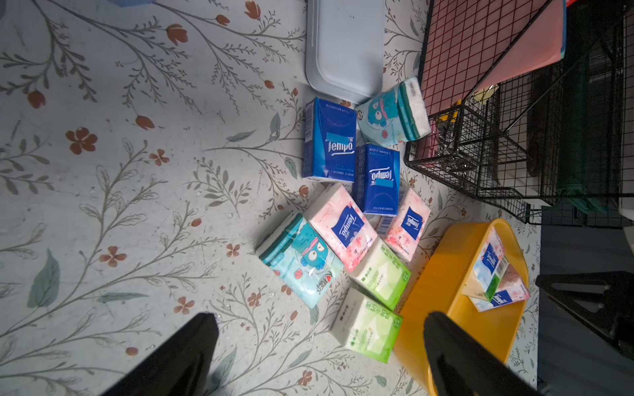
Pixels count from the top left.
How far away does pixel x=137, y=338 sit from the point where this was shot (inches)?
7 in
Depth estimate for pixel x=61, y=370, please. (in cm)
15 cm
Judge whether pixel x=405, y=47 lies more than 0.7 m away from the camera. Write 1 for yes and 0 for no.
0
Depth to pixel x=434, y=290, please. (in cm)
28 cm
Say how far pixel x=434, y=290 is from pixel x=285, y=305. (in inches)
8 in
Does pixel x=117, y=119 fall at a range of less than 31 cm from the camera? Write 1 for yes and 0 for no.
1
